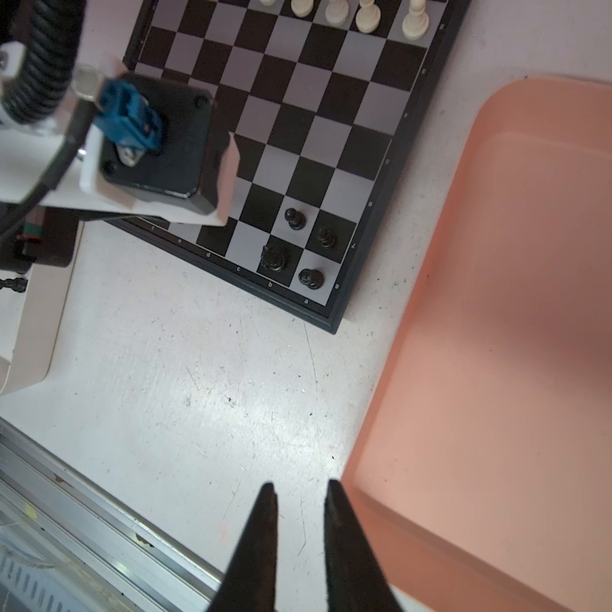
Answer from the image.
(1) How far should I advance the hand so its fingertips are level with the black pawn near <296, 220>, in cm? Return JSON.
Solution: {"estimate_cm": 16.5}
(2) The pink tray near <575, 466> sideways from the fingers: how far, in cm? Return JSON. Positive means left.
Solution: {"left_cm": -16.5}
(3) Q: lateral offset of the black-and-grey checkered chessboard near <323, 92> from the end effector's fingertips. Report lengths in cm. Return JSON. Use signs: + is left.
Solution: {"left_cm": -2.1}
